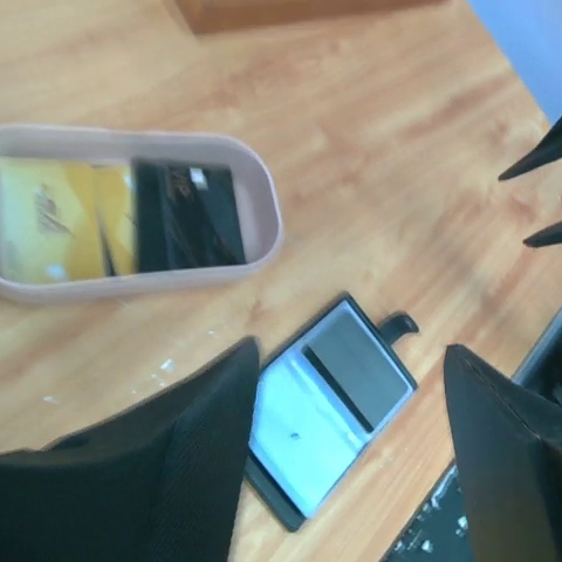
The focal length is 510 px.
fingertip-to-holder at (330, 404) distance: 24.4 centimetres.
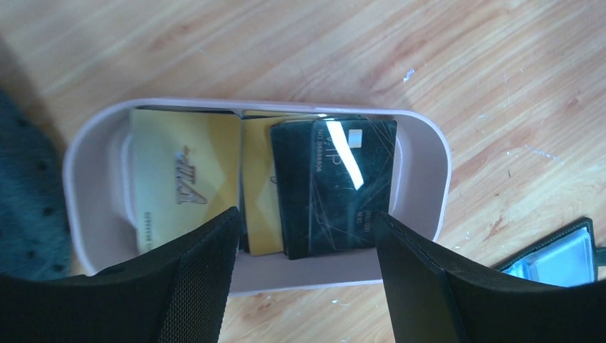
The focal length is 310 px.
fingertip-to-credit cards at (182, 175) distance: 7.2 centimetres.
